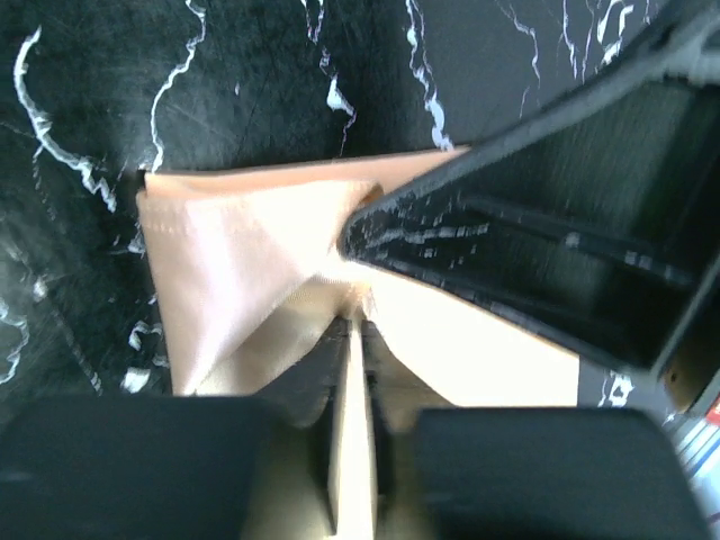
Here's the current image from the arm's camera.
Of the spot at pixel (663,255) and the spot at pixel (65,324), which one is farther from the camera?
The spot at pixel (65,324)
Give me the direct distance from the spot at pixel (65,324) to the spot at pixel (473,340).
Approximately 154mm
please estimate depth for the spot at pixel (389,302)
Approximately 161mm
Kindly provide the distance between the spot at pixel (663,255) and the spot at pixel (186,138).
Approximately 117mm
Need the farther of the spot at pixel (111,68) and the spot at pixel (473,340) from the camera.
The spot at pixel (473,340)
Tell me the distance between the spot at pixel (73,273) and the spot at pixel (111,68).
Approximately 51mm
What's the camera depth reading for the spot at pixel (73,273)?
Approximately 110mm
